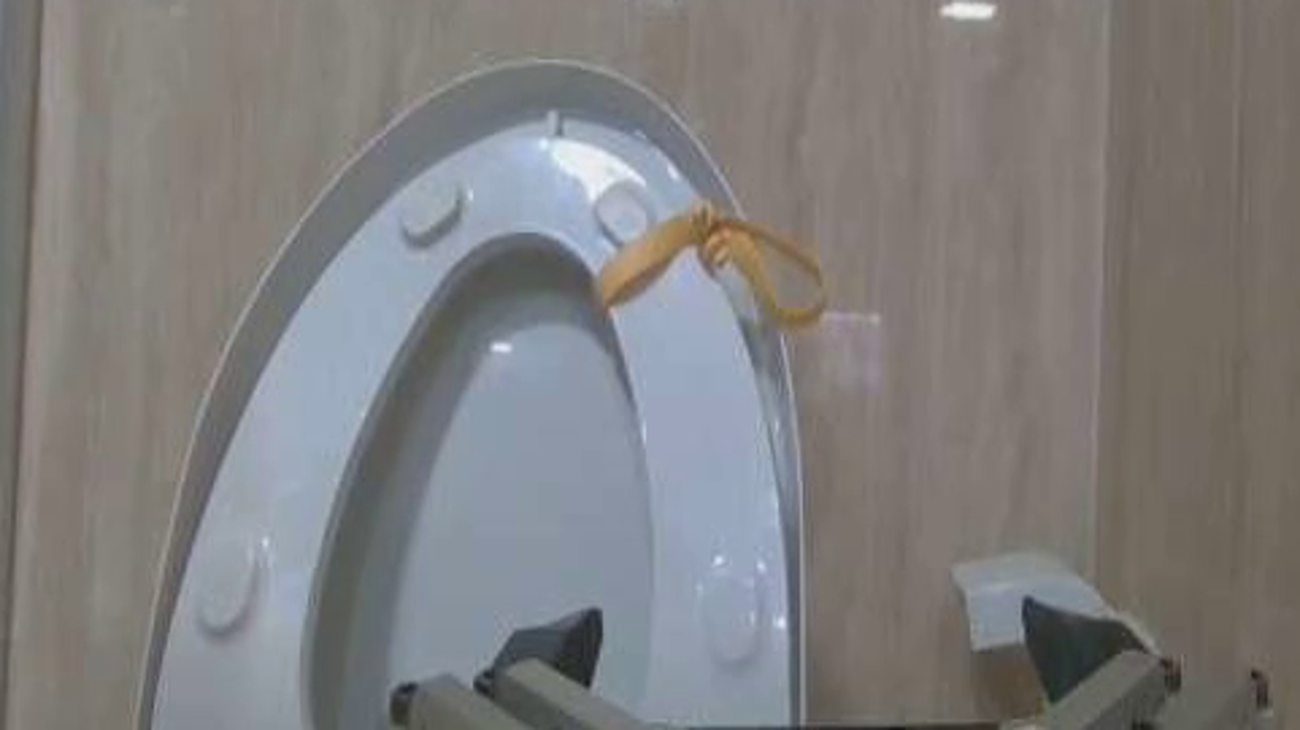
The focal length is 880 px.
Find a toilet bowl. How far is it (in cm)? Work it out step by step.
Location: (447, 452)
Opposite edges: (171, 531), (798, 531)
Size in the image = 798 - 171 = 627 px
Real size ~ 37.6 cm
Distance = focal length * real size / size in the image = 880 * 37.6 / 627 = 52.8 cm
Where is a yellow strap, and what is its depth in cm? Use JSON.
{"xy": [725, 241], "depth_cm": 54.9}
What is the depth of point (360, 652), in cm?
53.8
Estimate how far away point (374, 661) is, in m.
0.547
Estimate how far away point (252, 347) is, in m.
0.544
